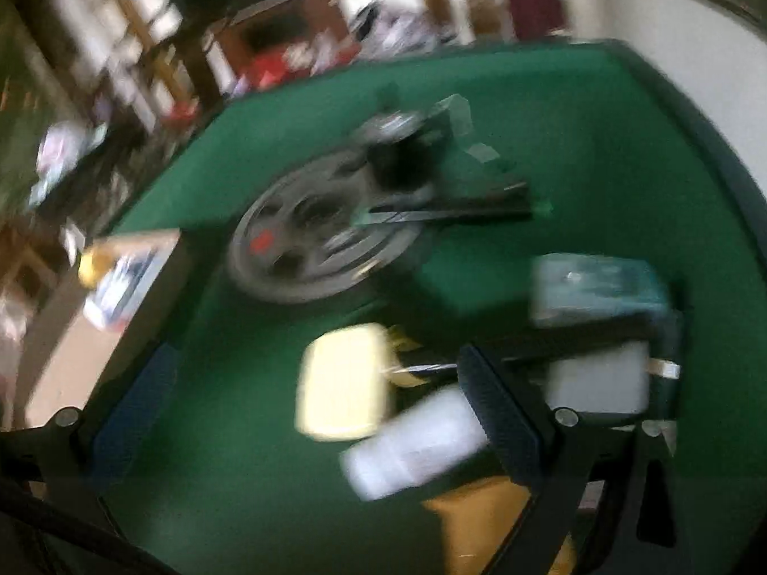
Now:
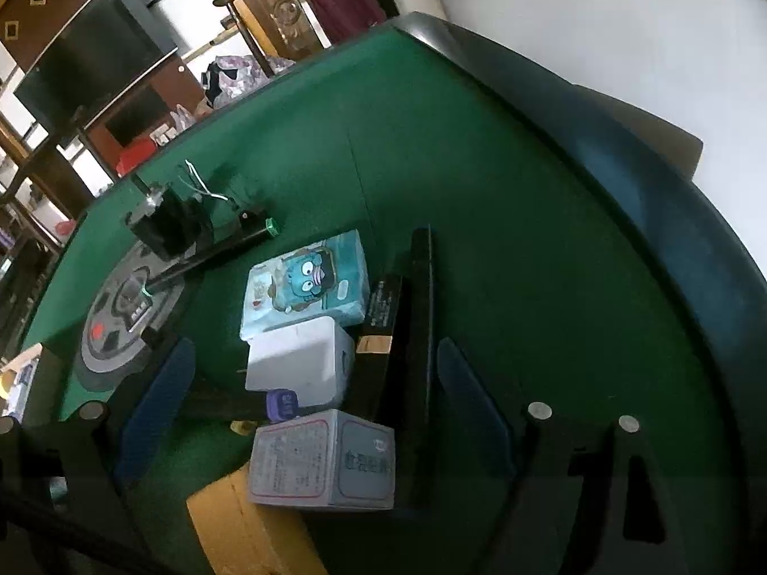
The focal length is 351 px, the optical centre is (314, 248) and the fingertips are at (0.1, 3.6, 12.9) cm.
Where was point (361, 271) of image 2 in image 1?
[660, 299]
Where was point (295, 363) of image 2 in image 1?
[627, 381]
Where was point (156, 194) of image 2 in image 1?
[403, 119]
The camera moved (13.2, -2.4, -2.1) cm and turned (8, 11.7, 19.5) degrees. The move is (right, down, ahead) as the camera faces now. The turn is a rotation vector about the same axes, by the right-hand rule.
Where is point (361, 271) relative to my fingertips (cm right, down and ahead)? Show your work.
Match in image 1: (660, 299)
Lens distortion: too large to triangulate
Depth by eye ≈ 17.5 cm
Right of the camera = (x - centre x) · depth / focal length = (361 - 314) · 17.5 / 351 = 2.3 cm
Down from the camera = (y - centre y) · depth / focal length = (271 - 248) · 17.5 / 351 = 1.1 cm
Offset = (right, down, depth) - fingertips = (2.3, 1.1, 17.5) - (0.1, 3.6, 12.9) = (2.2, -2.5, 4.6) cm
Would the fingertips close on that exact spot? no
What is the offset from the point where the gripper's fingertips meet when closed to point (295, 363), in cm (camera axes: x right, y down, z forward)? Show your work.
Match in image 1: (627, 381)
Lens distortion: too large to triangulate
Depth by eye ≈ 14.8 cm
Right of the camera ≈ -0.8 cm
Down from the camera ≈ 5.1 cm
Offset = (right, down, depth) - fingertips = (-0.8, 5.1, 14.8) - (0.1, 3.6, 12.9) = (-0.9, 1.5, 1.9) cm
Would the fingertips close on that exact spot? no
